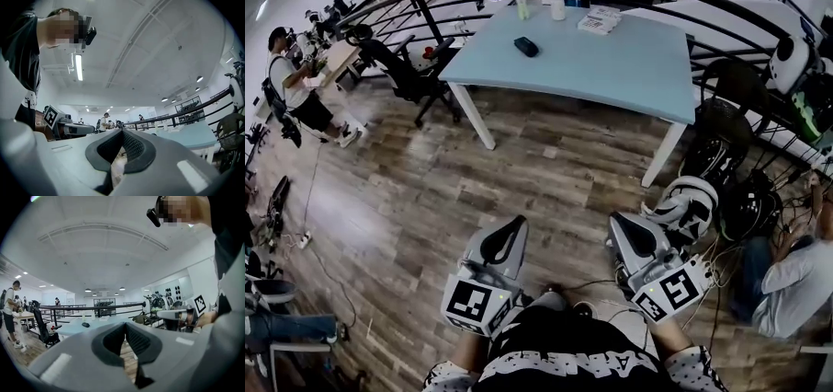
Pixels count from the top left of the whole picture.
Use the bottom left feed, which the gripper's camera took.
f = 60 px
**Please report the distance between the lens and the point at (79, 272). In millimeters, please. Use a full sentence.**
The distance between the lens and the point at (79, 272) is 3700 mm.

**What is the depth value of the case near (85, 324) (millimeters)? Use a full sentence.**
The z-distance from the camera to the case near (85, 324) is 738 mm.

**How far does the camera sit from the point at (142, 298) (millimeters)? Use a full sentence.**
Seen from the camera, the point at (142, 298) lies at a depth of 4938 mm.

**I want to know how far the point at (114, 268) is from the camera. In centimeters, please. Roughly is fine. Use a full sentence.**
The point at (114, 268) appears at a camera distance of 404 cm.

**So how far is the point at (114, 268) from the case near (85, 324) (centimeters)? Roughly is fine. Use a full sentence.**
A straight line from the point at (114, 268) to the case near (85, 324) would be 409 cm long.

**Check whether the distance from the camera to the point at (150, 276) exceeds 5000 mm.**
no

